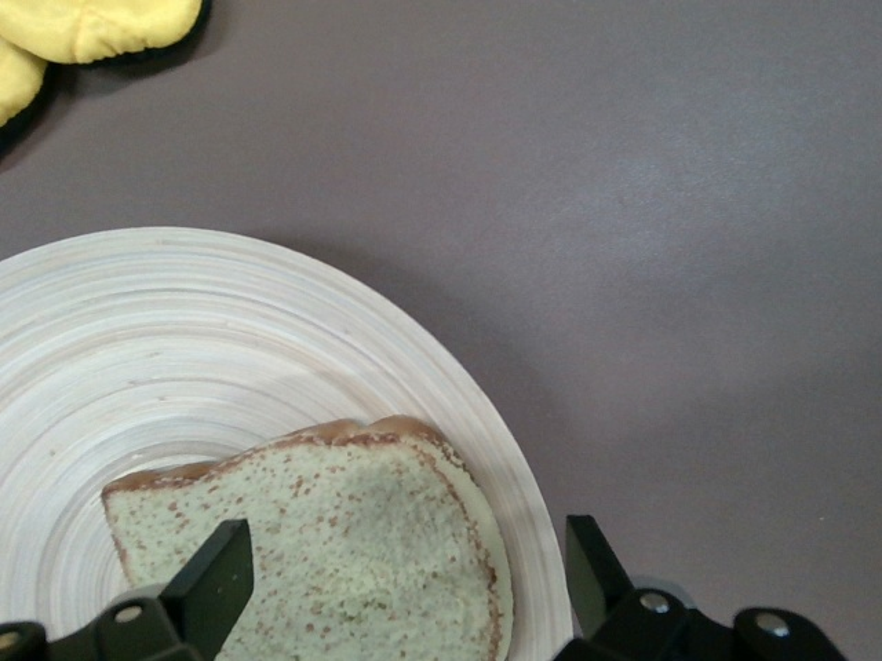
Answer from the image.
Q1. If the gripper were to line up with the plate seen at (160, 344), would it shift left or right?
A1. left

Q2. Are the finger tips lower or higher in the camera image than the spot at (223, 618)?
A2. higher

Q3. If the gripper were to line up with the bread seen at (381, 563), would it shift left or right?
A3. left

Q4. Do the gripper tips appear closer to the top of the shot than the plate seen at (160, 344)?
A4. no

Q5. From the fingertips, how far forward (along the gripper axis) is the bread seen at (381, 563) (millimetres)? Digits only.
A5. 19

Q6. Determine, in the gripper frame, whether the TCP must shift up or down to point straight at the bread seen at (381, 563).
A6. down

